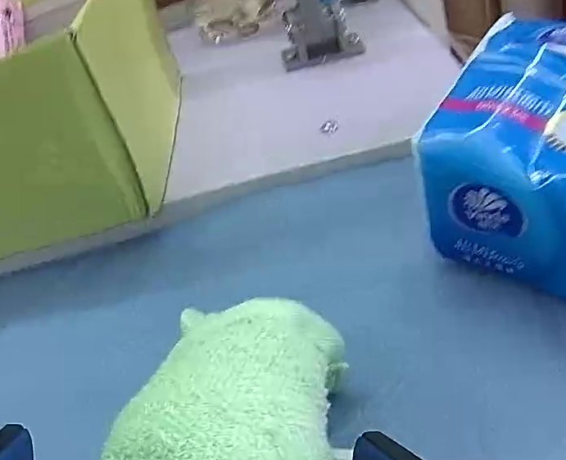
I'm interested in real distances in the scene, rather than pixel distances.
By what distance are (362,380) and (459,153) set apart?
7.7cm

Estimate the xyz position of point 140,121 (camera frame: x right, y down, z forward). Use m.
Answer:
(-0.062, -0.049, 0.264)

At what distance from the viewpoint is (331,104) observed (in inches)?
12.02

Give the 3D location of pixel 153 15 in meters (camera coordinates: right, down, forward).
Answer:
(-0.073, -0.127, 0.339)

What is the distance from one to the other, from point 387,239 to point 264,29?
8.96 inches

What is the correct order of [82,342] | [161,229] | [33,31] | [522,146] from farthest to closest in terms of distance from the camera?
[33,31] > [161,229] > [82,342] > [522,146]

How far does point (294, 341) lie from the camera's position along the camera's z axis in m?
0.152

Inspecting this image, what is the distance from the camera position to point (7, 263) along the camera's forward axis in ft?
0.898

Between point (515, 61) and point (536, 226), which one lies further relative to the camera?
point (515, 61)

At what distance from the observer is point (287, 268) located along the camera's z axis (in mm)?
237

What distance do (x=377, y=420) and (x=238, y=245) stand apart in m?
0.102

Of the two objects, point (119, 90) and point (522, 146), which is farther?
point (119, 90)

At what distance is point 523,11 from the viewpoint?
1.700ft

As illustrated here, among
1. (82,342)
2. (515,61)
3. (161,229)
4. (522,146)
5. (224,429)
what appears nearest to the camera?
(224,429)

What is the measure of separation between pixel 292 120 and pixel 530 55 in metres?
0.134

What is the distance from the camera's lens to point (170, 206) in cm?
27.2

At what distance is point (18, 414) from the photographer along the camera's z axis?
211 mm

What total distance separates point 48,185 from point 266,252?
0.095 meters

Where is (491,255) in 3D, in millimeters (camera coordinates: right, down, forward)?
(71, 7, 198)

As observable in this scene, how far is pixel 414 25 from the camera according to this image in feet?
1.181

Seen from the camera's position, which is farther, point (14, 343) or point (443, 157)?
point (14, 343)

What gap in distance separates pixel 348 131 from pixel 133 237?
4.35 inches

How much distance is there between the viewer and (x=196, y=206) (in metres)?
0.274
